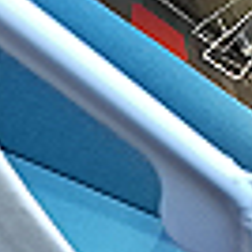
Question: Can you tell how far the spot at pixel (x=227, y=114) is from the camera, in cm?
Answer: 70.3 cm

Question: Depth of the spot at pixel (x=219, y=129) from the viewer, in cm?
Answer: 70.7 cm

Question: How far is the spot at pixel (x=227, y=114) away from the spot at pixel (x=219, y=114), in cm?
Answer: 1.8 cm

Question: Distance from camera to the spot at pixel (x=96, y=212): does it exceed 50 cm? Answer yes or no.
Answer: Yes

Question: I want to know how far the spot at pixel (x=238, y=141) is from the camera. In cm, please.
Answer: 72.0 cm

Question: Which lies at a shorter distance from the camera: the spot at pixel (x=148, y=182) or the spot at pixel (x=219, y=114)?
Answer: The spot at pixel (x=219, y=114)

